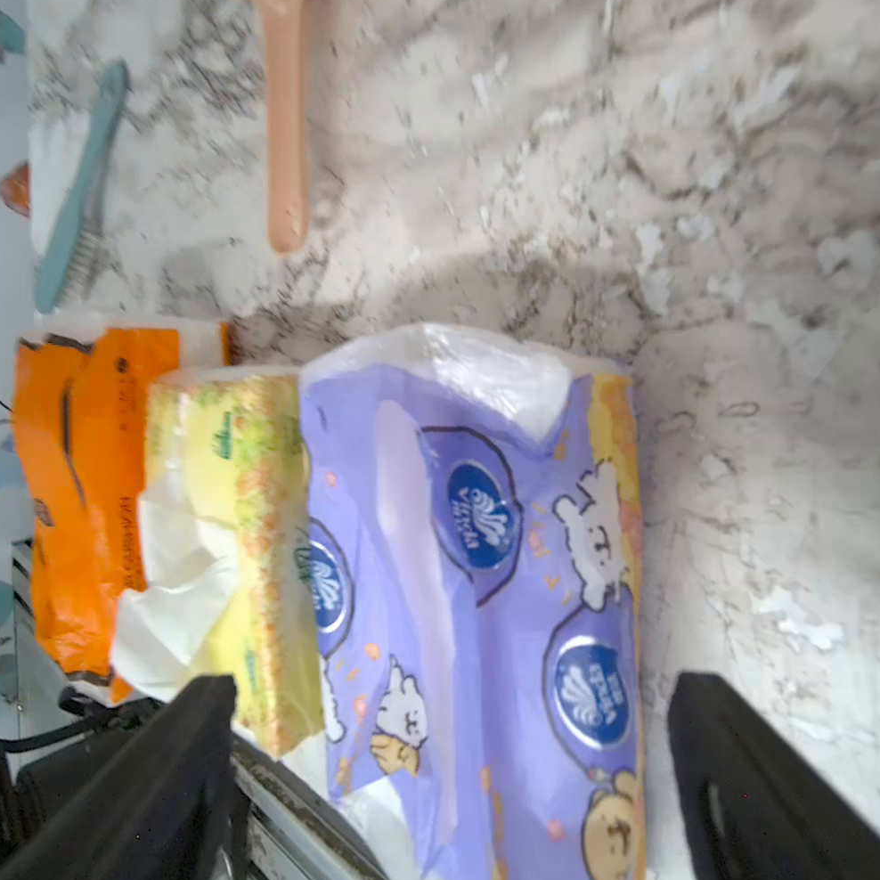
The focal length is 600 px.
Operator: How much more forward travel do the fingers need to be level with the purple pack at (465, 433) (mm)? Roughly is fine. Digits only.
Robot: 51
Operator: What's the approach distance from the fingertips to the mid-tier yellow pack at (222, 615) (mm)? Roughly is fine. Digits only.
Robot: 87
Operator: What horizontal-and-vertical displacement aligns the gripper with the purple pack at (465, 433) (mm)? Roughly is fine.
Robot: 5 to the right, then 18 up
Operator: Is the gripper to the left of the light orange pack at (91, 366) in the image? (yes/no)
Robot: no
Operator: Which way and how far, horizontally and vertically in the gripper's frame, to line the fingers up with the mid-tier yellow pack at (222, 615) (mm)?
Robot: 75 to the left, then 73 down
